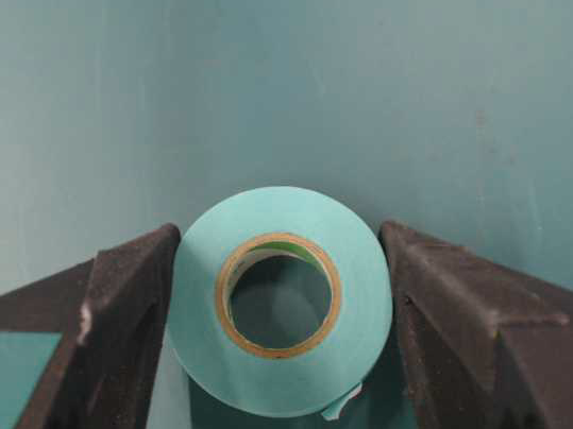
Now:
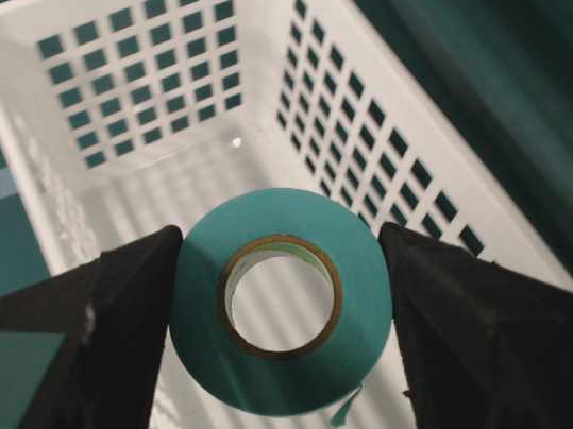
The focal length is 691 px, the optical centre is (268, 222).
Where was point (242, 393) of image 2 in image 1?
moved
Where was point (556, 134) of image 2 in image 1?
out of view
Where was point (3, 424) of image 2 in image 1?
on the gripper
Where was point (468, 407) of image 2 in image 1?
on the gripper
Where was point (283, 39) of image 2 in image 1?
out of view
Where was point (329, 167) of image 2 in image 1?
out of view
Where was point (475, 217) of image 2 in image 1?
out of view
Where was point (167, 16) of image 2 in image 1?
out of view
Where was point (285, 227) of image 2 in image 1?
moved
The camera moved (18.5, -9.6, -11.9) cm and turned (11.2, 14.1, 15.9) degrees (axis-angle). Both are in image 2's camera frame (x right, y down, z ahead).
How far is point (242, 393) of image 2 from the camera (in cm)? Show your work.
Same point in image 1: it moved, so can't triangulate
Depth by eye ≈ 13.5 cm
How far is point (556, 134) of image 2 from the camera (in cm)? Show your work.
Same point in image 1: out of view, so can't triangulate
Depth by eye ≈ 34.2 cm
